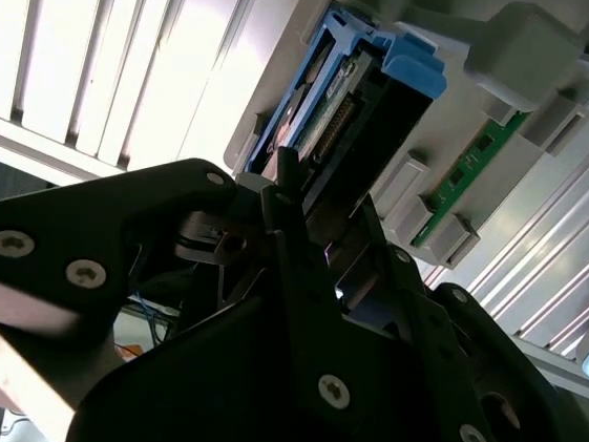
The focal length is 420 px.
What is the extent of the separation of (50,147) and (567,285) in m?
0.45

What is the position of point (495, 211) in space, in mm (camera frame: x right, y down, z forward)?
(163, -8, 338)

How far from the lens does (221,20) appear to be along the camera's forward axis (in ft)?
0.87

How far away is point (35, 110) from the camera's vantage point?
295 mm

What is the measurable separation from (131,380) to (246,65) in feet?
0.84

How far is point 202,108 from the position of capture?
11.63 inches

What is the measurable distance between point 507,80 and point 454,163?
170mm

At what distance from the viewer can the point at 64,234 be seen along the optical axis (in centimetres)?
7.3

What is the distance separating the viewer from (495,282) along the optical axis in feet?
1.23

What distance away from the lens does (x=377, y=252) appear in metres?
0.12

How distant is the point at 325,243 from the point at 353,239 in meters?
0.01

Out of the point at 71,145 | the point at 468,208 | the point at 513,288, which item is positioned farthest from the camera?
the point at 513,288

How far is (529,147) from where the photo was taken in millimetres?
305

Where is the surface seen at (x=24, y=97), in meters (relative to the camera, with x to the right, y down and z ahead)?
(-0.193, -0.089, 0.291)

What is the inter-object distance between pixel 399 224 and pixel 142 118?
0.21 metres

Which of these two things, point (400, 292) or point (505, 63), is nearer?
point (400, 292)

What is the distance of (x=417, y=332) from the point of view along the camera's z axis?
8.9 centimetres

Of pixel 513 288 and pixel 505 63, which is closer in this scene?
pixel 505 63

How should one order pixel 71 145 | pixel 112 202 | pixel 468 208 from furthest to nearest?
pixel 468 208, pixel 71 145, pixel 112 202

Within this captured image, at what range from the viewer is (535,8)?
137mm

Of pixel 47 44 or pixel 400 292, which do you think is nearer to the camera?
pixel 400 292

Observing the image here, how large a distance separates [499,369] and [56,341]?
9.8 centimetres

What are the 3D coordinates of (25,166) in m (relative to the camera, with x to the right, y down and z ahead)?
(-0.208, -0.042, 0.316)
